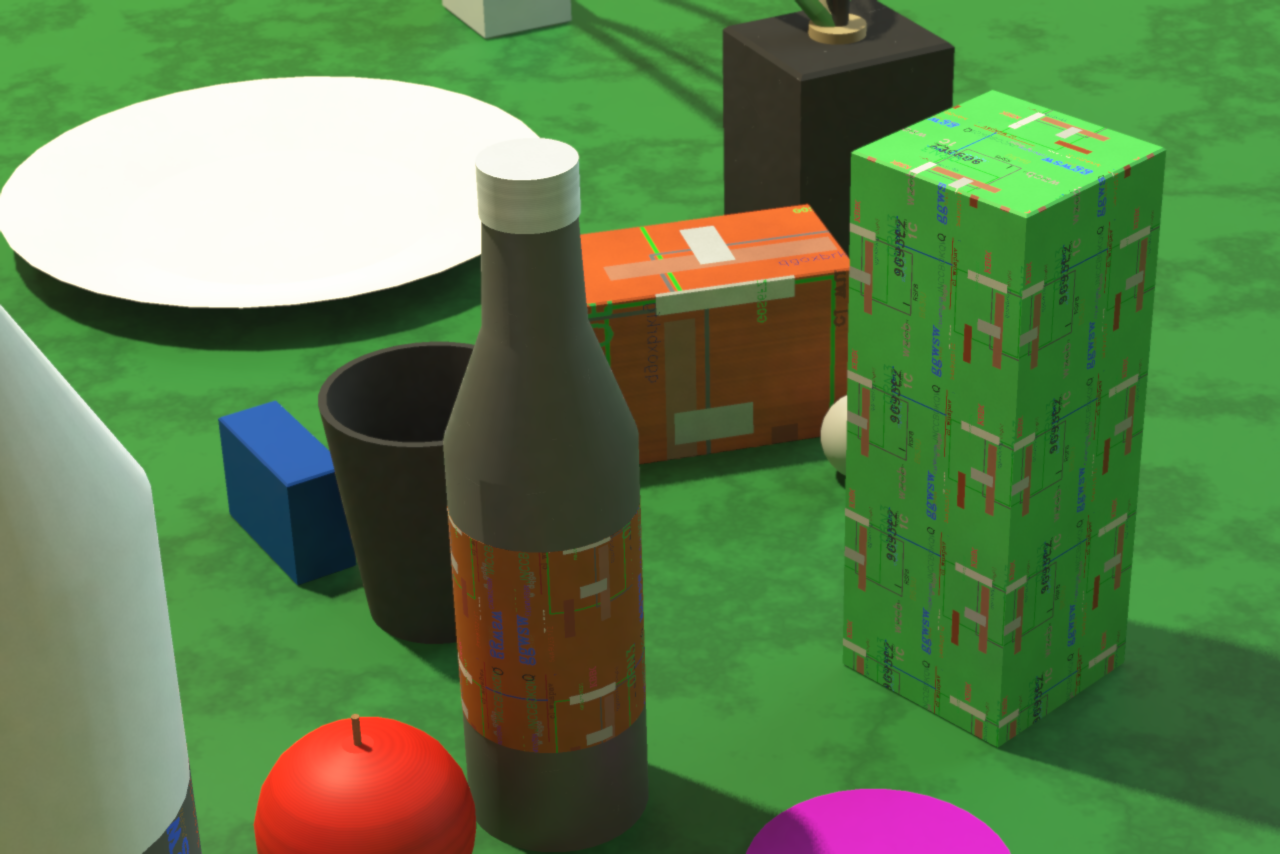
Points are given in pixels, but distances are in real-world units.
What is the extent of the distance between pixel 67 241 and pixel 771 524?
0.402m

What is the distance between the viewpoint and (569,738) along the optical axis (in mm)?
818

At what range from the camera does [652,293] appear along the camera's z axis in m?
1.017

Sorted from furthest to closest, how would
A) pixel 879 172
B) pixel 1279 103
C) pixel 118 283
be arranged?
pixel 1279 103
pixel 118 283
pixel 879 172

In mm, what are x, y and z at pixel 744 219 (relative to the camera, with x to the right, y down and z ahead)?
(43, -86, 1074)

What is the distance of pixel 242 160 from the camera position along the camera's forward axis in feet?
4.323

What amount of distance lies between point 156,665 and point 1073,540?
37.7 cm

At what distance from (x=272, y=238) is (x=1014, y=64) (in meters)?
0.432

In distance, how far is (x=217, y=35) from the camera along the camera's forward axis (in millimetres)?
1482

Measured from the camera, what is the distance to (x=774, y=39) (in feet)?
3.771

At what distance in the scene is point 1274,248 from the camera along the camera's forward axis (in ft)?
3.970

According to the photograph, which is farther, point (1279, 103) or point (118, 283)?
point (1279, 103)

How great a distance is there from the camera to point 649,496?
3.382 ft

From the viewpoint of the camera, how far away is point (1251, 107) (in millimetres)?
1355

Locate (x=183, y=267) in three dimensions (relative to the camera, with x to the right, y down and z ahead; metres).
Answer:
(-0.213, -0.074, 1.212)

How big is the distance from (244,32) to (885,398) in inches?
28.76

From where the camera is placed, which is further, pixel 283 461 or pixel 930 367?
pixel 283 461

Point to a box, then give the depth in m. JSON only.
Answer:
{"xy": [285, 492], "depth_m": 0.961}
